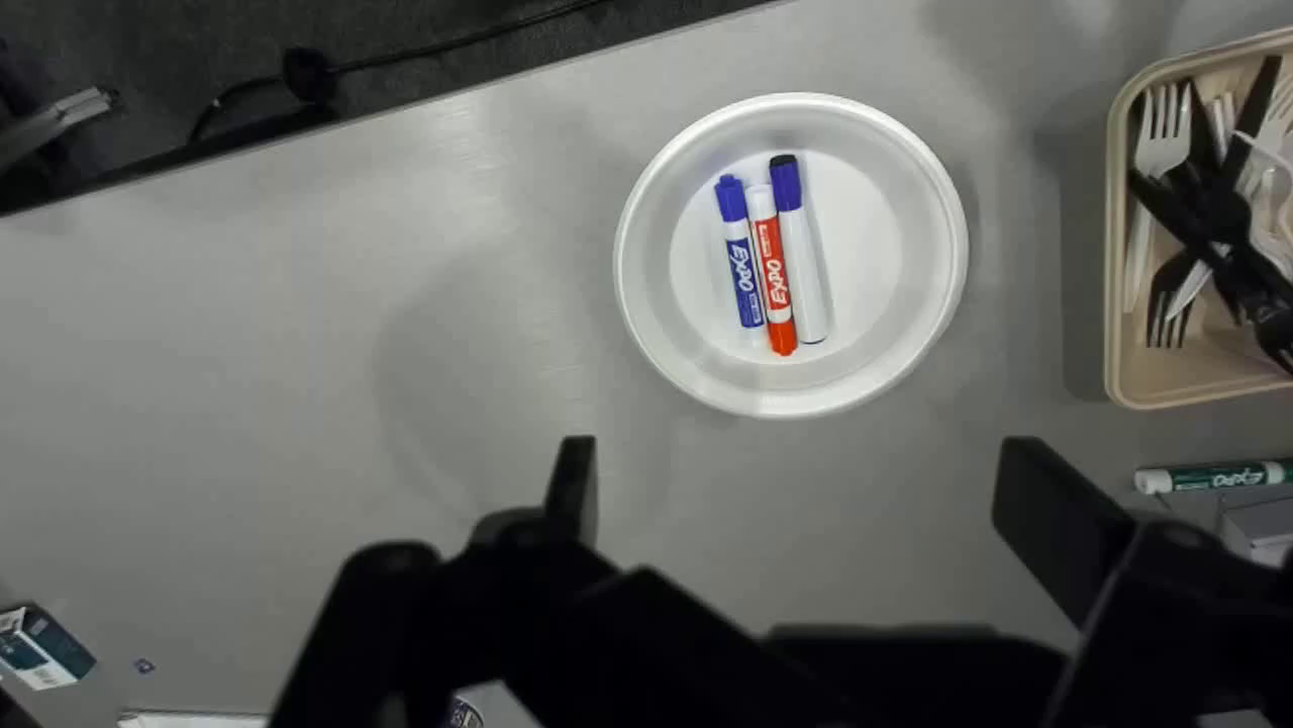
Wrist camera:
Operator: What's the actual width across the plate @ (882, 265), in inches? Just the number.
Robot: 8.8
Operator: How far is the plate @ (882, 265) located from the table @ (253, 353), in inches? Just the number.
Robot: 18.5
